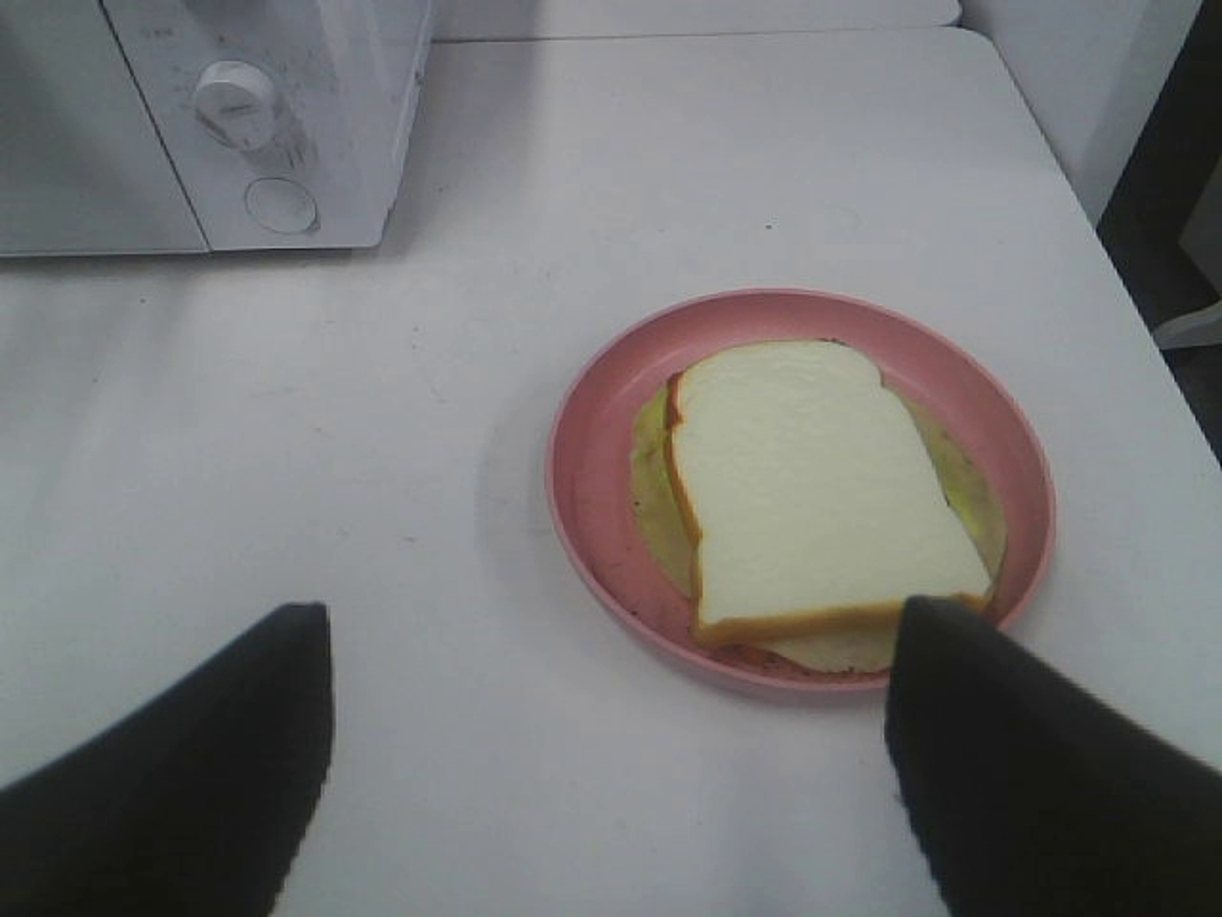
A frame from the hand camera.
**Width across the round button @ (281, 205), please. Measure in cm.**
Side to side, the width of the round button @ (281, 205) is about 3.5 centimetres.

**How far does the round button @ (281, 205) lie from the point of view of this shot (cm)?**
By my estimate, the round button @ (281, 205) is 49.9 centimetres from the camera.

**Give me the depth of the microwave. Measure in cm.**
The camera depth at the microwave is 46.2 centimetres.

